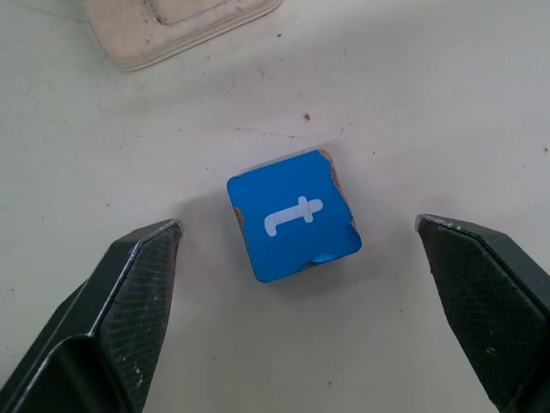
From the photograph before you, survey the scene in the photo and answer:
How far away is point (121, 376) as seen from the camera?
6.1cm

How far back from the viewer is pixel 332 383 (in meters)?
0.097

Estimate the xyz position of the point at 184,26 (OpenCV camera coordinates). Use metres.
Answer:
(-0.029, -0.060, 0.113)

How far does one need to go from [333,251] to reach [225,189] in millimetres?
39

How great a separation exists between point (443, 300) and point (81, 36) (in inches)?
5.50

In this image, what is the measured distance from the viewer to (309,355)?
9.9 cm

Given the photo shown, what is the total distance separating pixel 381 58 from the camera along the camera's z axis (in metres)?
0.115

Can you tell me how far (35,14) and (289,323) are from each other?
134mm

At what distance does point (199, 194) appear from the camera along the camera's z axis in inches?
4.25

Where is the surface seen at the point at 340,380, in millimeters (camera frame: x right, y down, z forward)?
(21, 51, 97)

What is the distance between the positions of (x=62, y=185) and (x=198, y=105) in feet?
0.171

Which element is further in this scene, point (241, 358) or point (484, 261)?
point (241, 358)

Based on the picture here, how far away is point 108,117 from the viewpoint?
0.112 metres

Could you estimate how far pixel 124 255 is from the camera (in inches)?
2.78

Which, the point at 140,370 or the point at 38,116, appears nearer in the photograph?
the point at 140,370

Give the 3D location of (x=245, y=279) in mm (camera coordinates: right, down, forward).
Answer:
(-7, 23, 102)

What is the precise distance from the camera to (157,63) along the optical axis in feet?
0.370

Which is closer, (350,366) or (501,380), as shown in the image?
(501,380)

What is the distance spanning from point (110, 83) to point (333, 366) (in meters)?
0.115

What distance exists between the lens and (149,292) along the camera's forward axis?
7.5cm

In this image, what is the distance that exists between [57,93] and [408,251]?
4.99 inches
